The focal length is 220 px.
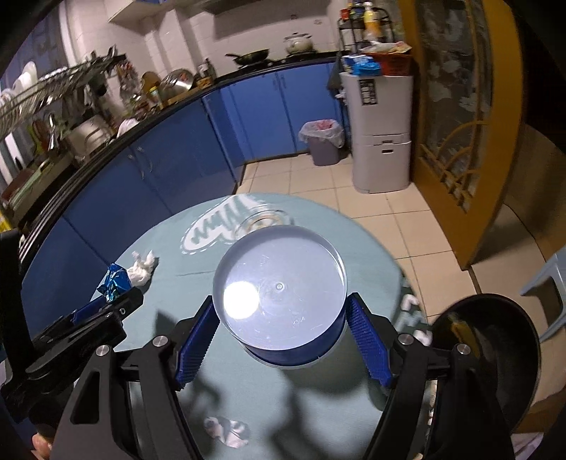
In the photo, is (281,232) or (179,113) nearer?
(281,232)

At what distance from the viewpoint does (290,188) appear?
4.634 feet

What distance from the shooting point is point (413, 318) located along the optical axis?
0.18 metres

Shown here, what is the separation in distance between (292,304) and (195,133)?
1212 millimetres

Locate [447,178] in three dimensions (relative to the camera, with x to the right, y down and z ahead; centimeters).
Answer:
(75.9, -28.7, 76.4)

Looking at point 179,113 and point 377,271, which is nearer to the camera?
point 377,271

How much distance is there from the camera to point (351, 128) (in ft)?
3.31

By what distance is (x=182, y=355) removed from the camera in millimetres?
68

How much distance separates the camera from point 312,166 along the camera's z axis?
1.54 metres

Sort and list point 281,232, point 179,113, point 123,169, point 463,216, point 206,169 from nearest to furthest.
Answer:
point 281,232, point 123,169, point 463,216, point 179,113, point 206,169

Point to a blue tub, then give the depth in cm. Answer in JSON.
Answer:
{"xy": [283, 300], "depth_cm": 10.2}

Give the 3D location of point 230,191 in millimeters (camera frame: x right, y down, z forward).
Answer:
(-366, -335, 1444)

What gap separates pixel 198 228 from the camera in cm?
35.4

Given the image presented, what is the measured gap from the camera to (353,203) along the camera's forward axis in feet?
3.85

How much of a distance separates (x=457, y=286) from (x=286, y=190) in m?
1.15

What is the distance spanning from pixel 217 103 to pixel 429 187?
145.7 cm

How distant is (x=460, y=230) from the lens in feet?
2.36

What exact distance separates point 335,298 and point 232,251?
59 mm
